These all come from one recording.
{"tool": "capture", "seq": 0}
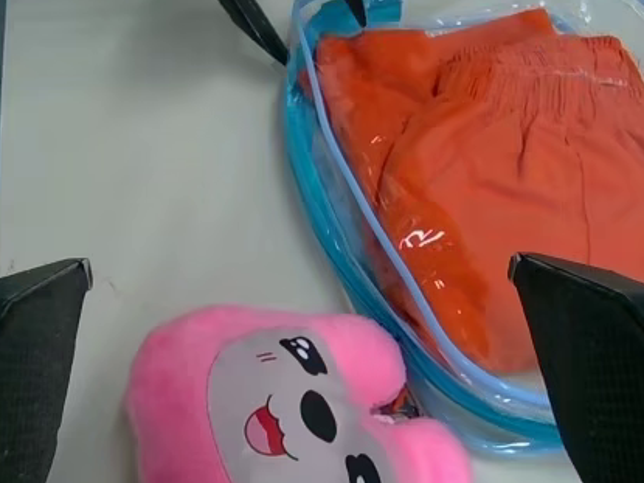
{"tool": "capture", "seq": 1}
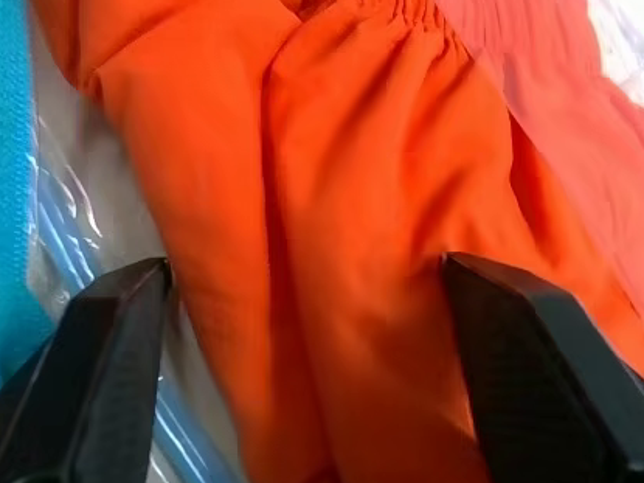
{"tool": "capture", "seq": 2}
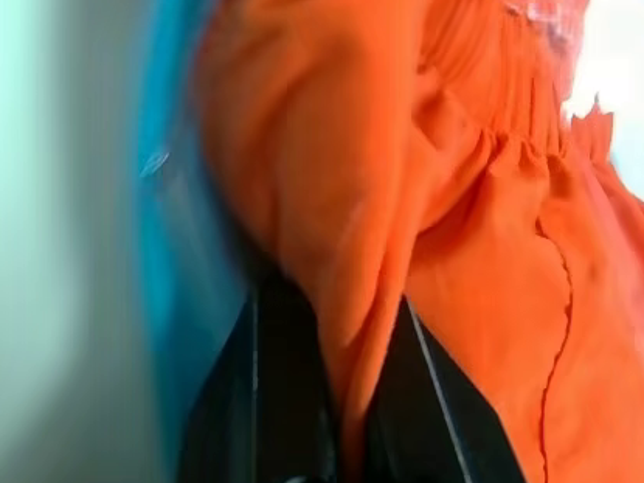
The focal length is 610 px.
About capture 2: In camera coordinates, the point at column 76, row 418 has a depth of 78 mm.
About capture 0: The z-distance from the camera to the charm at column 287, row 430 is 163 mm.
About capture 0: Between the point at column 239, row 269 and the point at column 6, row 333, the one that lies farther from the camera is the point at column 239, row 269.
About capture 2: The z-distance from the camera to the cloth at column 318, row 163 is 71 mm.
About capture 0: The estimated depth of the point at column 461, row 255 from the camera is 235 mm.
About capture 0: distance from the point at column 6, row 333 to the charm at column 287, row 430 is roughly 105 mm
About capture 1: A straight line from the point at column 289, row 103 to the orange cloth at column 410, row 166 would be 26 mm long.
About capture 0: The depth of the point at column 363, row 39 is 304 mm.
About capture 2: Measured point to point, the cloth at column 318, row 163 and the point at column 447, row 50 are 73 mm apart.
